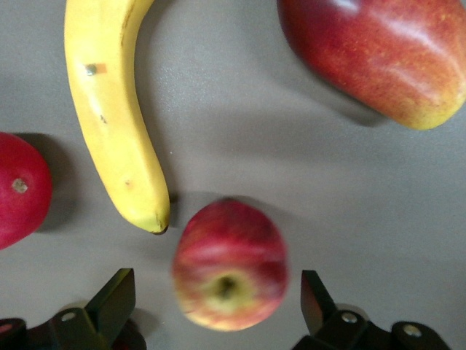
<question>Seen from the camera, in which direction would pushing the red apple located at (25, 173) sideways never bring it nearer to the banana: right or left?</question>
<answer>left</answer>
<question>Suppose the red apple gets carried past the banana to its far side. Would it go left or right across the image?</question>
<answer>right</answer>
<question>Suppose the image is mirrored top-to-bottom; is the banana then positioned lower in it than the red apple?</question>
<answer>yes</answer>
